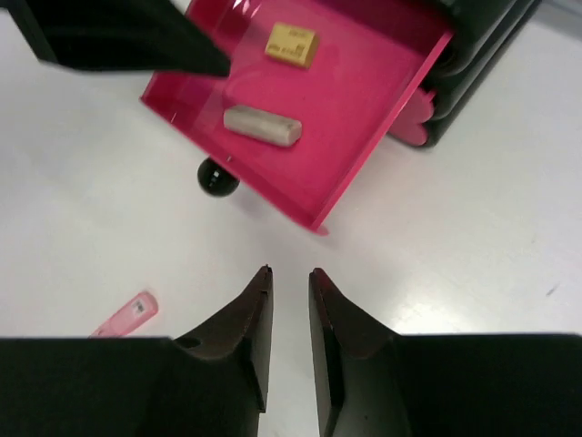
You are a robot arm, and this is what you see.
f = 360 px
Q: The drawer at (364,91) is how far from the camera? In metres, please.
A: Close to 0.237 m.
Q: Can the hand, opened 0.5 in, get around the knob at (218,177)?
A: no
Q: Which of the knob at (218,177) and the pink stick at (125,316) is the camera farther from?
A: The pink stick is the more distant one.
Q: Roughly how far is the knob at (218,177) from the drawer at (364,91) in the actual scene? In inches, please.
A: Roughly 4.5 in.
